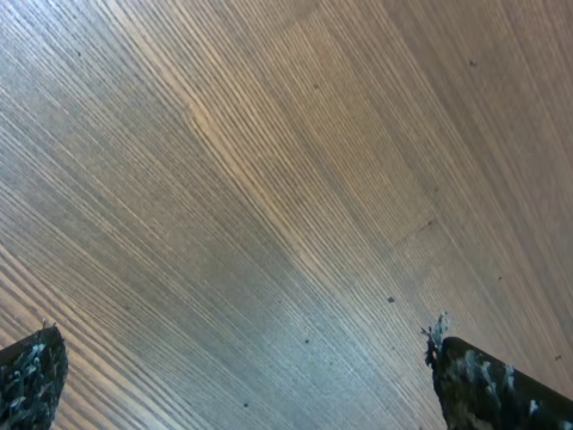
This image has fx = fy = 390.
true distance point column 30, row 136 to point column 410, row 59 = 22.7 cm
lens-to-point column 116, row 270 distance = 22.5 cm
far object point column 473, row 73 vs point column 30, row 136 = point column 473, row 73
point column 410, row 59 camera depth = 25.0 cm
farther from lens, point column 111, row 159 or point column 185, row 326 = point column 185, row 326
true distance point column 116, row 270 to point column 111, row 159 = 6.7 cm
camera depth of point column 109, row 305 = 22.9 cm
